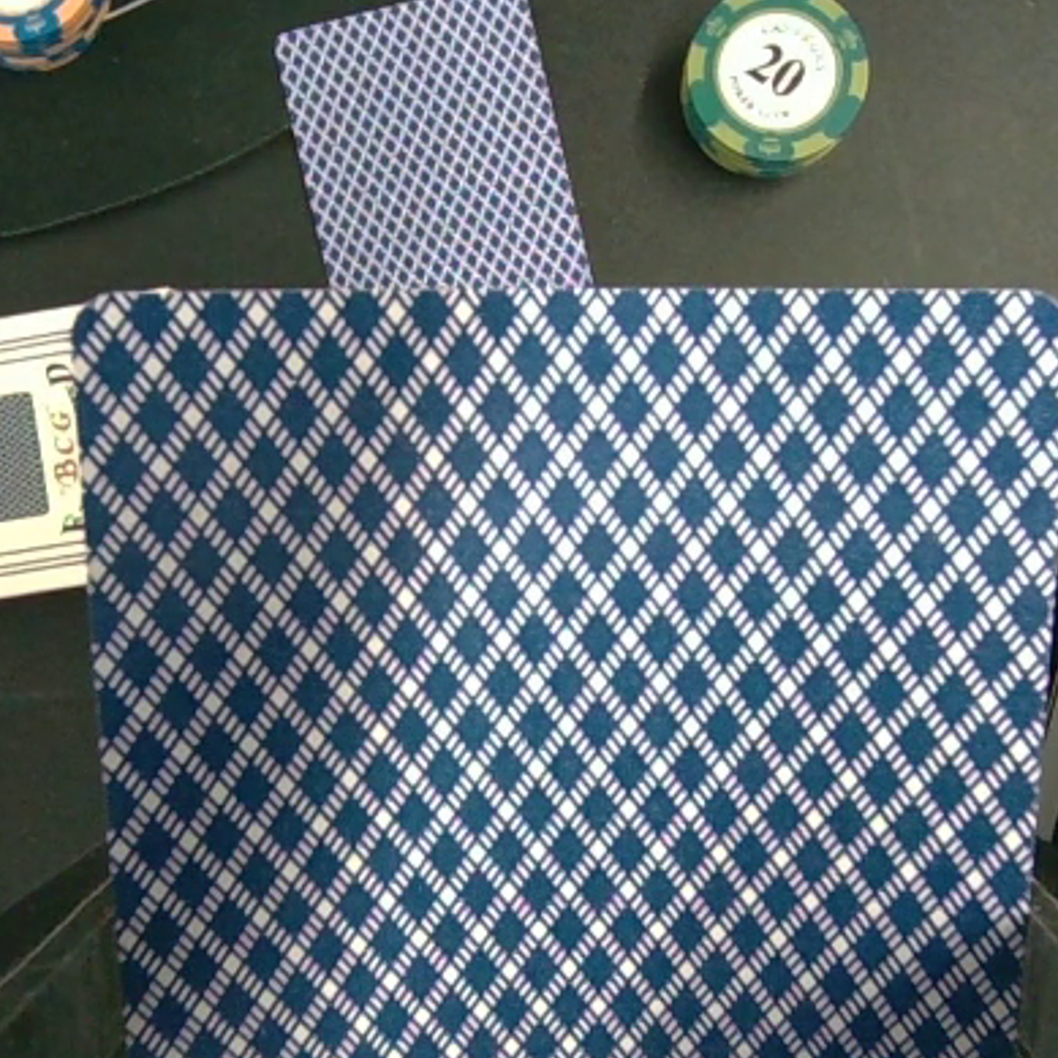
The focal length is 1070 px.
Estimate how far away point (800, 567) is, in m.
0.07
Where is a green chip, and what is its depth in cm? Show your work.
Position in the image: (776, 69)
Endpoints: (693, 39), (851, 118)
Size in pixels = √((851 - 693)² + (118 - 39)²) = 177 px
Actual size ≈ 3.9 cm
Depth = focal length × actual size / size in pixels = 1070 × 3.9 / 177 = 23.6 cm
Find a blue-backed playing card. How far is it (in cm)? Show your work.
Position in the image: (420, 99)
Endpoints: (309, 186), (555, 129)
Size in pixels = √((555 - 309)² + (186 - 129)²) = 253 px
Actual size ≈ 6.1 cm
Depth = focal length × actual size / size in pixels = 1070 × 6.1 / 253 = 25.8 cm
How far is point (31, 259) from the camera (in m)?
0.26
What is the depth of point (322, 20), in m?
0.26
